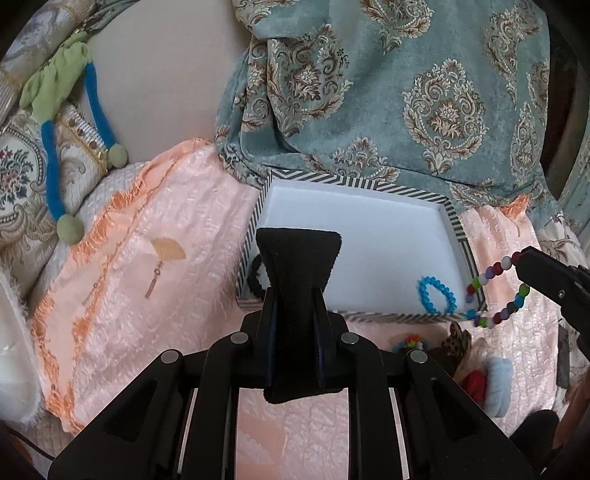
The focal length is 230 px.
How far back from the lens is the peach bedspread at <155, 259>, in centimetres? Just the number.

29.4

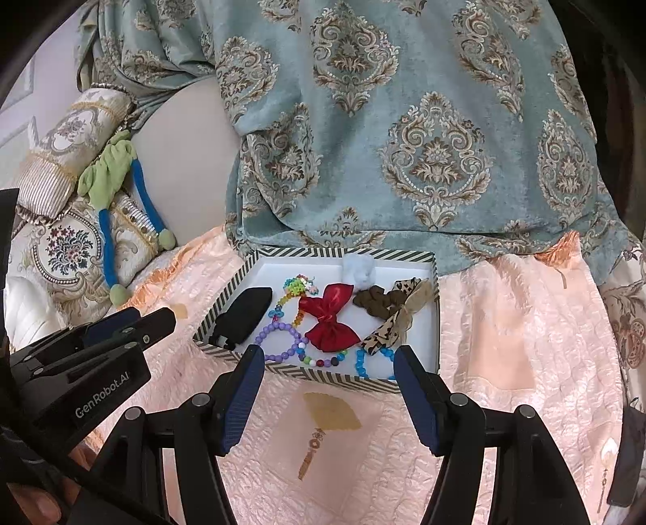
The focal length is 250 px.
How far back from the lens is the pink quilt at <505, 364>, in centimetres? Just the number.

23.7

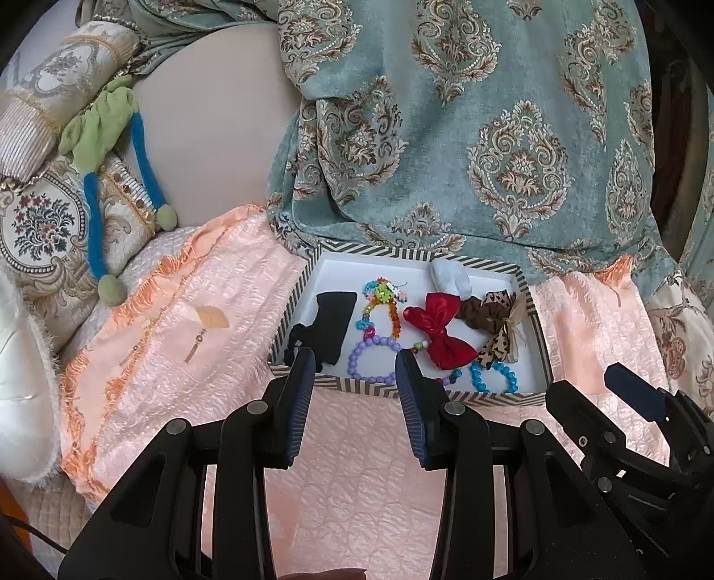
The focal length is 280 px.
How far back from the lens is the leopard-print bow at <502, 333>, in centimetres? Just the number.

30.2

